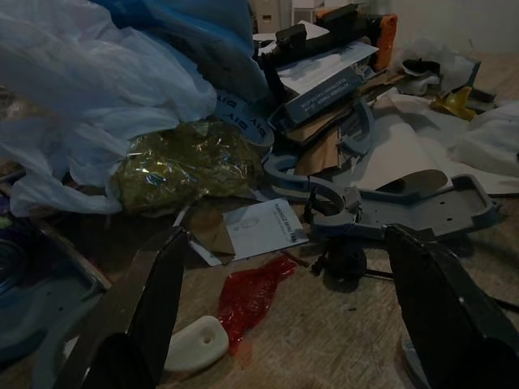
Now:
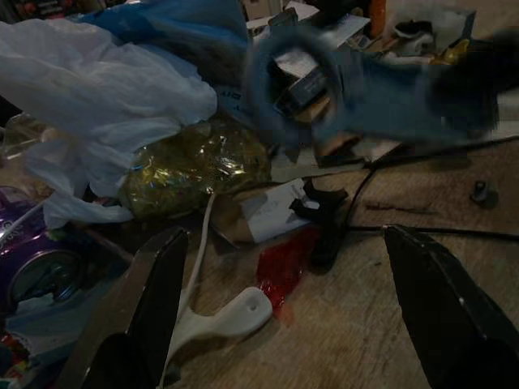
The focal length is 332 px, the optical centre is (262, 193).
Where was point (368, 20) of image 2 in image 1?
[376, 49]
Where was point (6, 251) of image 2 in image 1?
out of view
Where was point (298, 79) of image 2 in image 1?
[297, 96]
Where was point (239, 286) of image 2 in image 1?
[197, 311]
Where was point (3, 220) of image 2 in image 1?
out of view
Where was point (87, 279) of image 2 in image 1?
[28, 276]
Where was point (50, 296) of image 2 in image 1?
out of view
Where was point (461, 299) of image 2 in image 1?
on the gripper
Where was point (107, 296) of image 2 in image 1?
on the gripper
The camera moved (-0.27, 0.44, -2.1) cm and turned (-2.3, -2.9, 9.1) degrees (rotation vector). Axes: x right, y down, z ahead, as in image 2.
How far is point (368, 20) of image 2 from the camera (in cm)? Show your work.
In image 1: (376, 49)
Lens distortion: small
Corrected for the turn = (376, 49) rotated by (2.3, 2.9, -9.1) degrees = (371, 12)
Shift in y = 12 − 20 = -8 px, too small to triangulate
Depth by eye ≈ 35.9 cm
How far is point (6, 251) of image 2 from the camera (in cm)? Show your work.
In image 1: out of view, so can't triangulate
Depth by eye ≈ 23.4 cm
